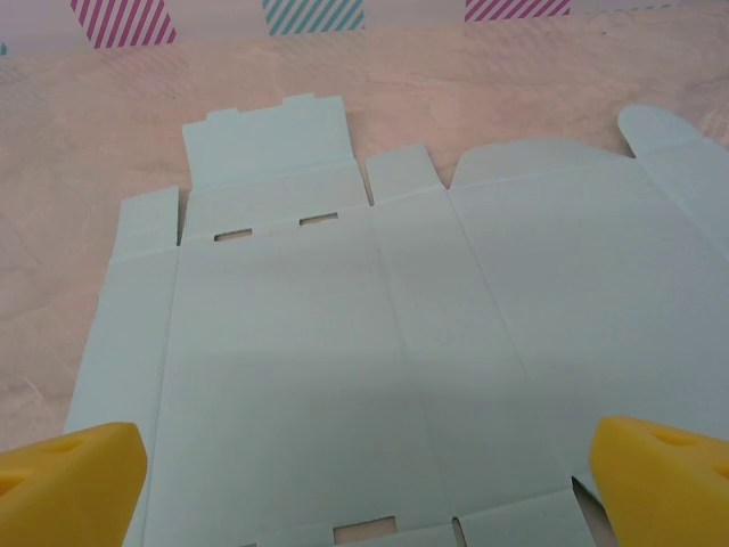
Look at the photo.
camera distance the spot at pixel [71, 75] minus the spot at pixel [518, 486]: 9.4 inches
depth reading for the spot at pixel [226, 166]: 10.7 inches
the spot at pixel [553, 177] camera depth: 9.4 inches
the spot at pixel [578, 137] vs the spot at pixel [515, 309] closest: the spot at pixel [515, 309]
